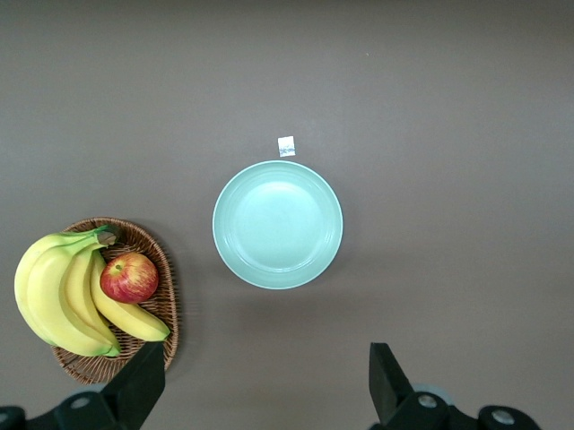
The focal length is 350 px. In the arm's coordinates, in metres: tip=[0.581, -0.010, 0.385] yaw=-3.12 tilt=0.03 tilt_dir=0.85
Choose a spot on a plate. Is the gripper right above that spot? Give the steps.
Plate: pixel (278, 215)
Going straight down, the gripper lands at: (288, 231)
Gap right in the image ≈ -0.015 m
Gap up in the image ≈ 0.026 m
Image right, in the arm's axes = (cos(yaw), sin(yaw)) = (cos(-3.12), sin(-3.12)) = (-1.000, -0.022)
Image up, in the arm's axes = (-sin(yaw), cos(yaw)) = (0.022, -1.000)
Move = gap right · image right + gap up · image up = -0.015 · (-1.000, -0.022) + 0.026 · (0.022, -1.000) = (0.016, -0.026) m
Goal = tip + move = (0.581, -0.010) + (0.016, -0.026) = (0.597, -0.036) m
Distance to move = √(0.016² + (-0.026)²) = 0.031 m
Lined up (within 0.02 m)? 0.031 ≥ 0.02, so no
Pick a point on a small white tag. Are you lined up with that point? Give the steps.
Small white tag: pixel (285, 142)
Going straight down, the gripper lands at: (288, 231)
Gap right in the image ≈ -0.002 m
Gap up in the image ≈ 0.139 m
Image right, in the arm's axes = (cos(yaw), sin(yaw)) = (cos(-3.12), sin(-3.12)) = (-1.000, -0.022)
Image up, in the arm's axes = (-sin(yaw), cos(yaw)) = (0.022, -1.000)
Move = gap right · image right + gap up · image up = -0.002 · (-1.000, -0.022) + 0.139 · (0.022, -1.000) = (0.005, -0.139) m
Goal = tip + move = (0.581, -0.010) + (0.005, -0.139) = (0.586, -0.149) m
Distance to move = √(0.005² + (-0.139)²) = 0.139 m
Lined up (within 0.02 m)? 0.139 ≥ 0.02, so no
